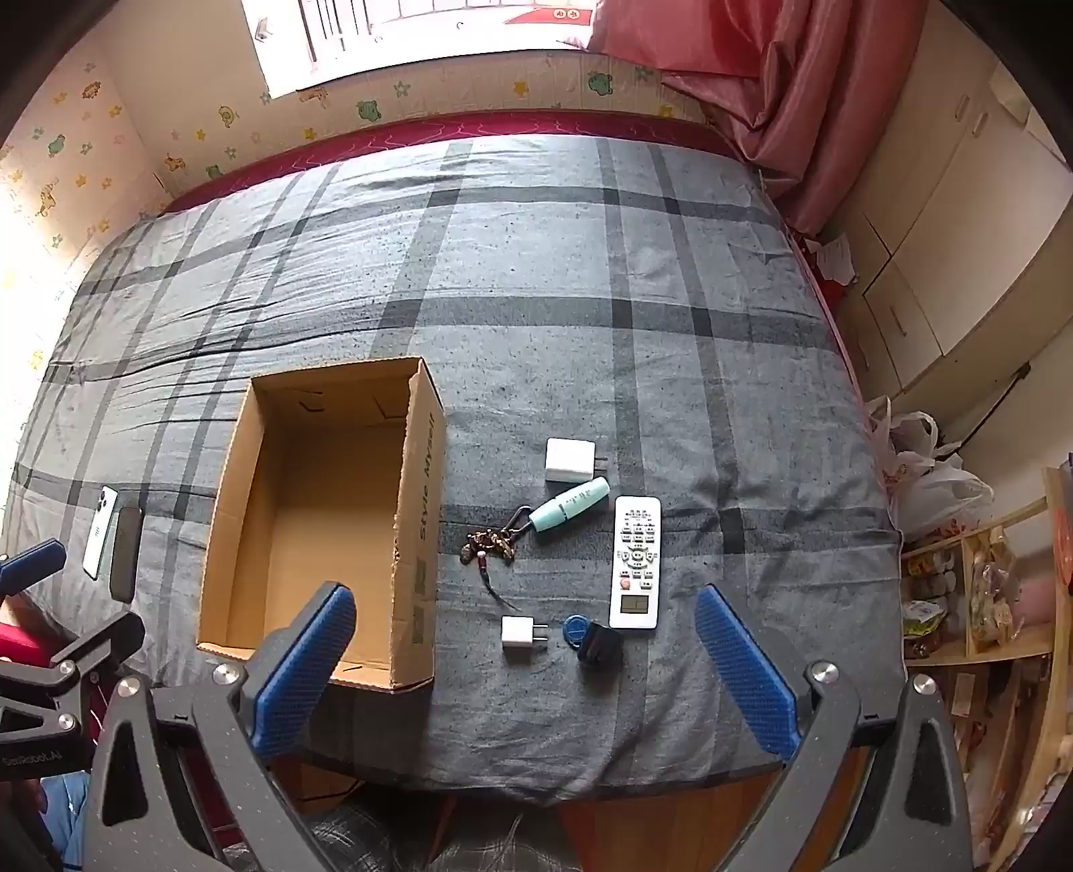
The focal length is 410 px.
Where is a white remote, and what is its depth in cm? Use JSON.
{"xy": [635, 567], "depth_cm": 39.0}
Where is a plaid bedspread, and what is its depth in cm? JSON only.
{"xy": [620, 295], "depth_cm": 53.7}
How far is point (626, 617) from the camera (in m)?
0.38
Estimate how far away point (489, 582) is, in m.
0.40
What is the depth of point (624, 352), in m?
0.50
